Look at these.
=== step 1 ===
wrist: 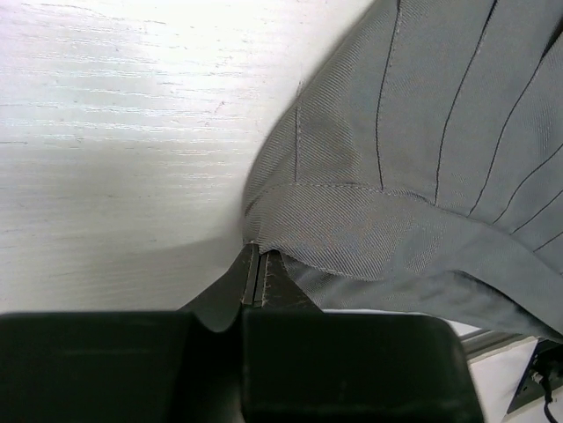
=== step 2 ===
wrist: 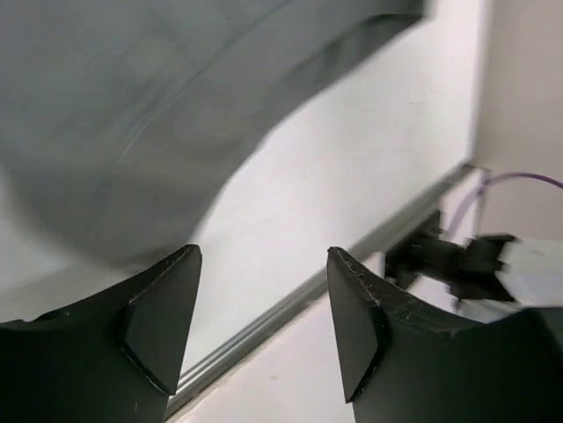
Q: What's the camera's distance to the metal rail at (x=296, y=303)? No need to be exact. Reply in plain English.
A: Approximately 38cm.
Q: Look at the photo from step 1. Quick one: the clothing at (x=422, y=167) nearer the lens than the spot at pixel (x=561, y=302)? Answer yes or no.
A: Yes
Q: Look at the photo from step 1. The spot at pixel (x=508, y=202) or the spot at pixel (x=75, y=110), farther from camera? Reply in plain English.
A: It would be the spot at pixel (x=508, y=202).
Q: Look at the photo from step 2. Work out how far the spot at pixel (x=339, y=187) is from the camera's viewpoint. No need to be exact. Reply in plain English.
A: About 39cm.
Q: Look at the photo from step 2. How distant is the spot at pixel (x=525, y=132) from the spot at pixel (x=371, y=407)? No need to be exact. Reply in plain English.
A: ~74cm
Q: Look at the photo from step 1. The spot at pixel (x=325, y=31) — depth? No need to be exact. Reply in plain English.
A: 16cm, roughly.
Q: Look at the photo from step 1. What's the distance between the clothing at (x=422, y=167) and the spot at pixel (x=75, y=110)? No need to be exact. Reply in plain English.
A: Around 18cm, point to point.
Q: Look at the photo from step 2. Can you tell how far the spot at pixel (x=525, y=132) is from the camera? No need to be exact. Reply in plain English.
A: About 63cm.
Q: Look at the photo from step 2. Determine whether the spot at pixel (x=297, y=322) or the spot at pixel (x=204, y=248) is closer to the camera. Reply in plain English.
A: The spot at pixel (x=204, y=248) is the nearer one.
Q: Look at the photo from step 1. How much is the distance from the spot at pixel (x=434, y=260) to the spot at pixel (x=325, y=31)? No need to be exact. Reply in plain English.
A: Approximately 15cm.
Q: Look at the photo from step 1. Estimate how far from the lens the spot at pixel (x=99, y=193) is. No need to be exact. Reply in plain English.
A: Roughly 14cm.
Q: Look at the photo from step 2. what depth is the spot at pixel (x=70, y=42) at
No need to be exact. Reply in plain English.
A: About 18cm.
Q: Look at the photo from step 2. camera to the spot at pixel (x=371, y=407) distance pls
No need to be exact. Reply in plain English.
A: Roughly 8cm from the viewpoint.
